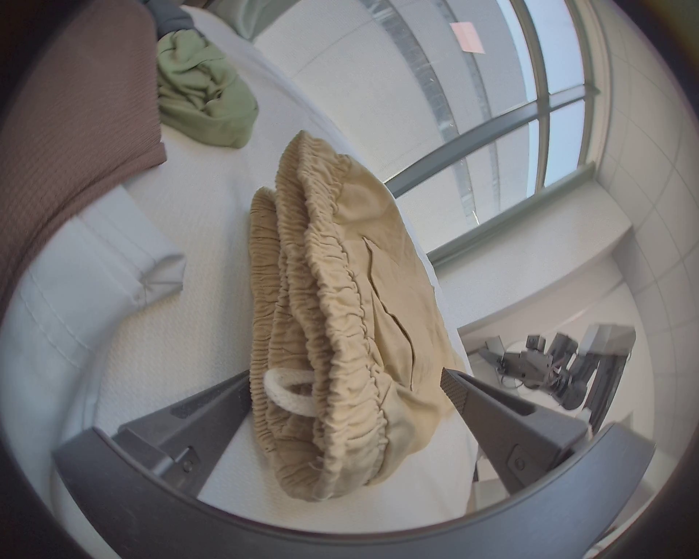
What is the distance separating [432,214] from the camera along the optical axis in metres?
1.640

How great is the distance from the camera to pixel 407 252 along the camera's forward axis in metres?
0.232

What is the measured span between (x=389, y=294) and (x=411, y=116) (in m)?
1.364

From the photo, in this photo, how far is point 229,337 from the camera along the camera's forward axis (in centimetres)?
6.8

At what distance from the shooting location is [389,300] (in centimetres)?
13.8

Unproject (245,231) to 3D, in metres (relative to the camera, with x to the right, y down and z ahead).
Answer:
(-0.058, -0.027, 0.097)

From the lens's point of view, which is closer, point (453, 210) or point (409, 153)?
point (409, 153)

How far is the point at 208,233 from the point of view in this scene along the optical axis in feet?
0.252

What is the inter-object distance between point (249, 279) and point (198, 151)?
0.304ft

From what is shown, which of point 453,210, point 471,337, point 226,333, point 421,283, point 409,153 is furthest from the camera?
point 471,337

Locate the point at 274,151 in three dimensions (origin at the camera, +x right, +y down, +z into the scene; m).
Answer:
(-0.073, -0.125, 0.155)

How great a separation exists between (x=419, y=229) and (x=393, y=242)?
1.767 metres

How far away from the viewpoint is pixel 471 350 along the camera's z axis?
6.839 ft

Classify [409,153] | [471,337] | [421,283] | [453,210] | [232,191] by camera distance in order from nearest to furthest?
[232,191] → [421,283] → [409,153] → [453,210] → [471,337]

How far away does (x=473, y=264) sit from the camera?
1786 millimetres

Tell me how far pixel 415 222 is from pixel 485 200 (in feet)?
2.553

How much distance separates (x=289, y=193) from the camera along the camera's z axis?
0.260 feet

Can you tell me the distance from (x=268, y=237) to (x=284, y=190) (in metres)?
0.026

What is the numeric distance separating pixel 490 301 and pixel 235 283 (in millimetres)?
2155

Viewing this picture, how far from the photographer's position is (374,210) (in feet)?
0.442

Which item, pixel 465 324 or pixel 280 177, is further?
pixel 465 324

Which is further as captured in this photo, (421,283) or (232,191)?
(421,283)

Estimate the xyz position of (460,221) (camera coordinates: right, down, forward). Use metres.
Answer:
(1.162, -0.609, 1.764)
